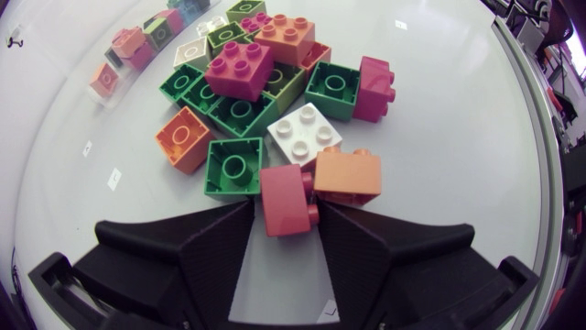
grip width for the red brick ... 21 mm
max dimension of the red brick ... 32 mm
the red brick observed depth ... 98 mm
